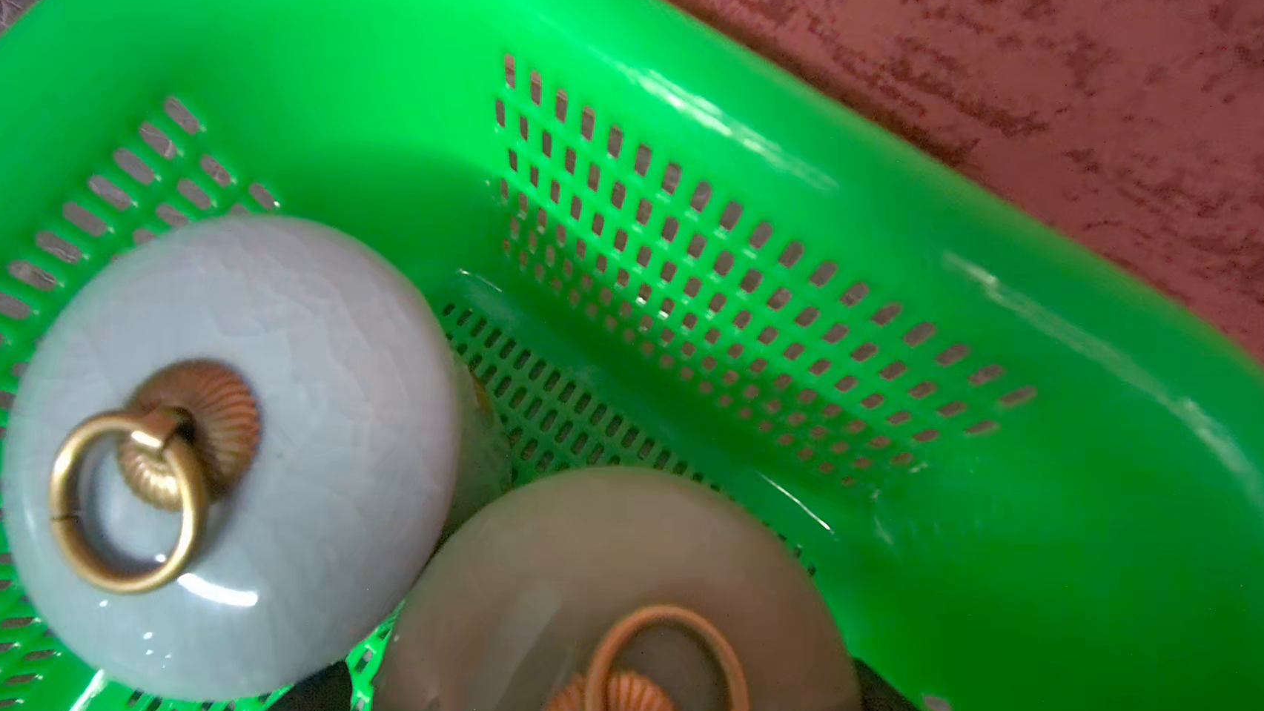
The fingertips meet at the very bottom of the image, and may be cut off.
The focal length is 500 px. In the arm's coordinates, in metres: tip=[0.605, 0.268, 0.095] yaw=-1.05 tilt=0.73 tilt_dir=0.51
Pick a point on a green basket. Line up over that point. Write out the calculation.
Green basket: pixel (1108, 513)
Where the gripper would land: (580, 695)
Gap right in the image: about 0.102 m
Gap up in the image: about 0.033 m
Image right, in the arm's axes = (cos(yaw), sin(yaw)) = (cos(-1.05), sin(-1.05)) = (0.498, -0.867)
Image up, in the arm's axes = (-sin(yaw), cos(yaw)) = (0.867, 0.498)
Move = gap right * image right + gap up * image up = 0.102 * (0.498, -0.867) + 0.033 * (0.867, 0.498) = (0.079, -0.072) m
New position = tip + move = (0.605, 0.268) + (0.079, -0.072) = (0.684, 0.196) m
Distance to move = sqrt(0.079^2 + (-0.072)^2) = 0.107 m
Lined up already (within 0.02 m)? 0.107 >= 0.02, so no
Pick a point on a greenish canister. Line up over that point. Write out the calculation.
Greenish canister: pixel (615, 589)
Where the gripper would land: (580, 695)
Gap right in the image: about 0.006 m
Gap up in the image: about 0.020 m
Image right, in the arm's axes = (cos(yaw), sin(yaw)) = (cos(-1.05), sin(-1.05)) = (0.498, -0.867)
Image up, in the arm's axes = (-sin(yaw), cos(yaw)) = (0.867, 0.498)
Move = gap right * image right + gap up * image up = 0.006 * (0.498, -0.867) + 0.020 * (0.867, 0.498) = (0.020, 0.005) m
New position = tip + move = (0.605, 0.268) + (0.020, 0.005) = (0.625, 0.273) m
Distance to move = sqrt(0.020^2 + 0.005^2) = 0.021 m
Lined up already (within 0.02 m)? 0.021 >= 0.02, so no
